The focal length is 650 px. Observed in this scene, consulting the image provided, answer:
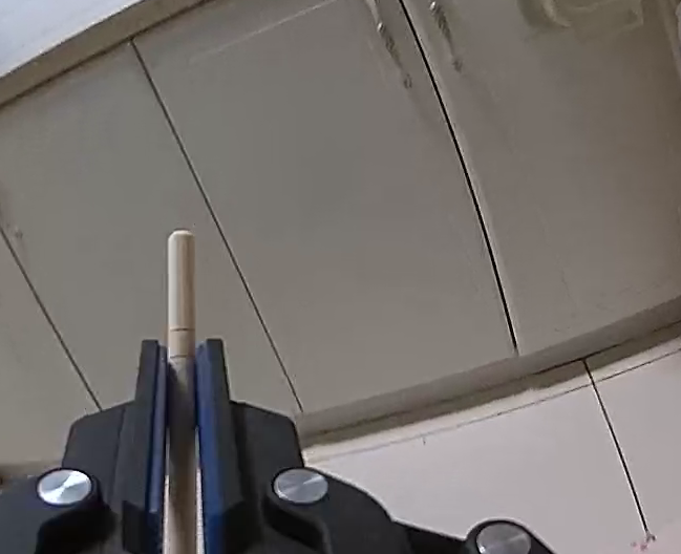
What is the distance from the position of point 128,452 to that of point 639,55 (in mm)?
879

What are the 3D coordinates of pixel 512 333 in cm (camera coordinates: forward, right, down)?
(101.1, 27.8, 9.2)

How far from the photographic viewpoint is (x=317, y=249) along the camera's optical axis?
3.165 feet

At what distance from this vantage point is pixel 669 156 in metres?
0.839

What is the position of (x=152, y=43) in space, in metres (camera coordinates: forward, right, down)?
(0.839, -0.257, -0.329)

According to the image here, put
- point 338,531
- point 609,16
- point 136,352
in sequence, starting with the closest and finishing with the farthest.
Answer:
point 338,531
point 609,16
point 136,352

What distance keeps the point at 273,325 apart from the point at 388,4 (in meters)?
0.521

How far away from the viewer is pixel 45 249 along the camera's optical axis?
993 mm

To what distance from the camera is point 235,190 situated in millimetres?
930

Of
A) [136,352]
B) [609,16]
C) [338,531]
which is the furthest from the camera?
[136,352]

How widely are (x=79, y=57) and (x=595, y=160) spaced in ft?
2.502

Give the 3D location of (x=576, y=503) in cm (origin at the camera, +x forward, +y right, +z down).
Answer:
(79.6, 33.0, 30.3)

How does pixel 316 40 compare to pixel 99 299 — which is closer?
pixel 316 40

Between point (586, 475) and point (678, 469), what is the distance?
0.135 meters

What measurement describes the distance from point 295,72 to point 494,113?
0.916ft

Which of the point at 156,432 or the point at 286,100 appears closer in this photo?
the point at 156,432

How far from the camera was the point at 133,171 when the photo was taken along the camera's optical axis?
3.036ft

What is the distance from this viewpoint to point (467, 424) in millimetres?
1030

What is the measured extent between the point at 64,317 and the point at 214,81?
0.502m

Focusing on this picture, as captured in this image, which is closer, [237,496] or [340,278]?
[237,496]

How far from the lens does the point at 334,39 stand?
823 mm

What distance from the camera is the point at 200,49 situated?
840 mm

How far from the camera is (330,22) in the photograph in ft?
2.667
